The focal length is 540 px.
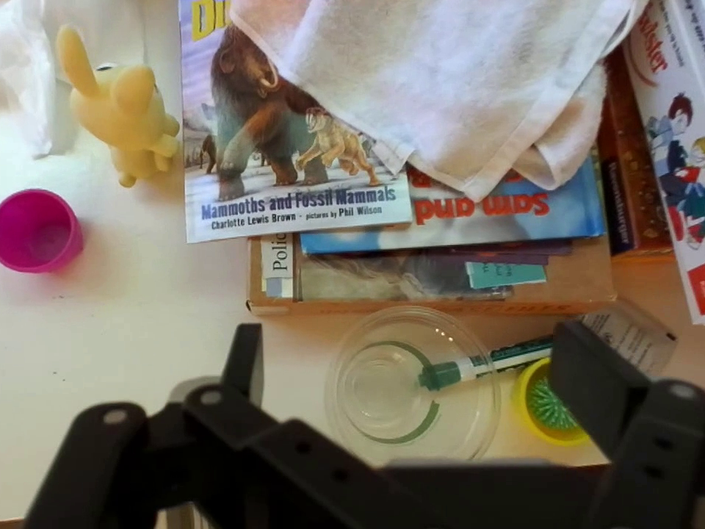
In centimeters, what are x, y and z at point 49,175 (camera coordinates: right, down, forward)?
(-22.9, -6.7, 39.2)

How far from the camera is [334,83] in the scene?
34.8 cm

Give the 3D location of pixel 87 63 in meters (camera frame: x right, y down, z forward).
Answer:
(-0.145, -0.110, 0.285)

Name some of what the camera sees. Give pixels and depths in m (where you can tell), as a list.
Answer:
- clear cup [380, 433]
- off-white towel [445, 81]: 0.339 m

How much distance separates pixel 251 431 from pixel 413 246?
0.869 feet

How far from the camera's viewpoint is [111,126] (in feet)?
1.05

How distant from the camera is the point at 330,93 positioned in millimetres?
348

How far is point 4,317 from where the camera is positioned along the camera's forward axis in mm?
370

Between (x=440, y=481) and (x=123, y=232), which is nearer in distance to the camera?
(x=440, y=481)

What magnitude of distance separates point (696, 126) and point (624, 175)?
0.186ft

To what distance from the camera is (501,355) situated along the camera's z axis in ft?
1.28

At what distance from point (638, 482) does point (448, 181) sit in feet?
0.93

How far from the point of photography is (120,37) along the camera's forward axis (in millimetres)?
410

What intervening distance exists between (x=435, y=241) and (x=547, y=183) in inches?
3.25

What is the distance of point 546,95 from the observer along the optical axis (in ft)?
1.10

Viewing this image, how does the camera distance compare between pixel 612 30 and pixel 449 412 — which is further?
pixel 449 412

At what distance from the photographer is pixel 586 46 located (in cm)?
34.0

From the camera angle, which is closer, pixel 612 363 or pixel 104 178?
pixel 612 363
